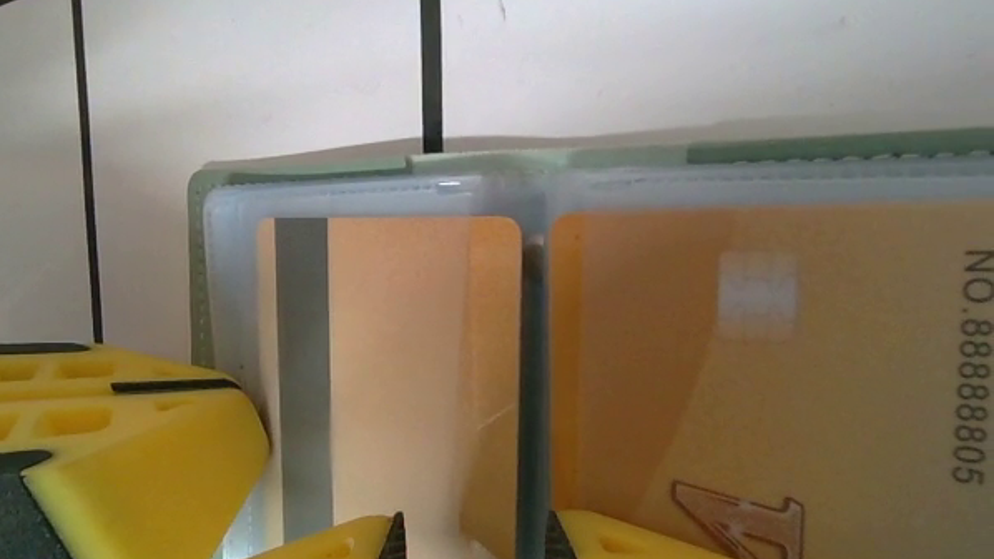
From the camera's view, relative to the tan credit card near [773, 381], the printed number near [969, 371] is on the right.
Gripper direction (vertical, image) to get away from the printed number: down.
